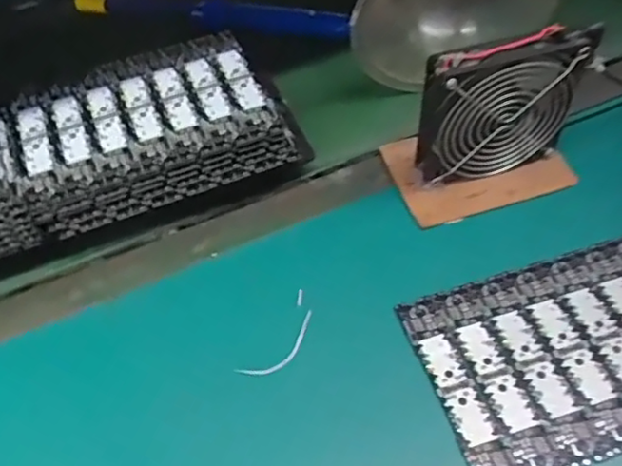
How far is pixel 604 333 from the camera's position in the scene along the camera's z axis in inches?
18.50

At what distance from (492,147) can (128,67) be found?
0.327 m

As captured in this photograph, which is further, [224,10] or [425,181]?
[224,10]

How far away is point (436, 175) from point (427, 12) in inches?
8.43

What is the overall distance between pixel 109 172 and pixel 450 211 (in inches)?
10.95

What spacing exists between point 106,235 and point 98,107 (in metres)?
0.109

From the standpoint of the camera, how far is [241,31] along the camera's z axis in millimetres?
752

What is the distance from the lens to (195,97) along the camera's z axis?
56.3 centimetres

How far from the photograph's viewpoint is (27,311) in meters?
0.511

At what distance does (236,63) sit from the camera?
23.32 inches

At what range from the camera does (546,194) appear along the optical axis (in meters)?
0.557

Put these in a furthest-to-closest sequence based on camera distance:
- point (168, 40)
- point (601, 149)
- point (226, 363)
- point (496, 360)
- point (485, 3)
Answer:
point (168, 40) → point (485, 3) → point (601, 149) → point (226, 363) → point (496, 360)

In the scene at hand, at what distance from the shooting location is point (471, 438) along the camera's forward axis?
0.427m

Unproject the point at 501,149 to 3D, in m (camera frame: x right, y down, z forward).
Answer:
(0.160, -0.070, 0.554)

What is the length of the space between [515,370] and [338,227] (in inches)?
7.03

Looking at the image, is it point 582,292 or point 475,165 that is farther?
point 475,165

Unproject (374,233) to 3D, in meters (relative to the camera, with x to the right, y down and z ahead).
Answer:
(0.052, 0.000, 0.542)

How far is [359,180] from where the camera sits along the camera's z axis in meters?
0.590

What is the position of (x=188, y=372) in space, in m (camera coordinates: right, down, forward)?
(-0.095, 0.108, 0.513)

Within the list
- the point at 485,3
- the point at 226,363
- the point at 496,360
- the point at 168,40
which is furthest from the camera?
the point at 168,40

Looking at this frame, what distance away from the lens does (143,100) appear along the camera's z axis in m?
0.562

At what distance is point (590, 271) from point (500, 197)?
0.319 feet
